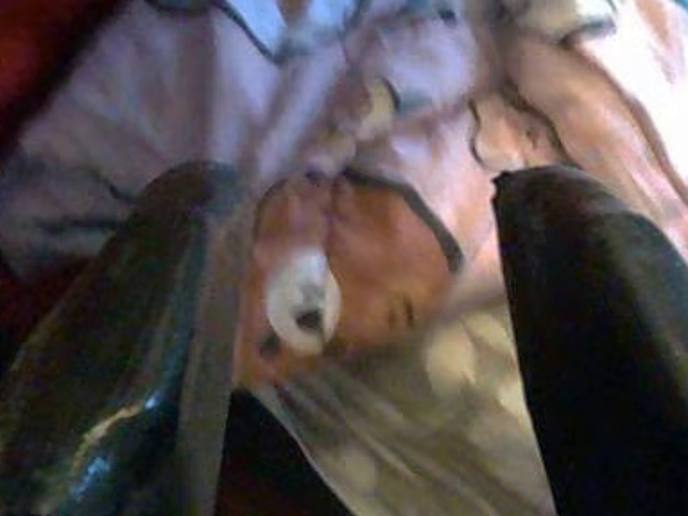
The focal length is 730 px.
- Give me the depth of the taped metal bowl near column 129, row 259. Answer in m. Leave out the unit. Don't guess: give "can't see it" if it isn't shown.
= can't see it
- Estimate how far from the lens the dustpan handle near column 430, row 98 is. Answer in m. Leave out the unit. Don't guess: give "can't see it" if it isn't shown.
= can't see it
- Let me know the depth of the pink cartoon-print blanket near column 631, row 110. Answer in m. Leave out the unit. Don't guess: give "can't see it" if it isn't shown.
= 0.441
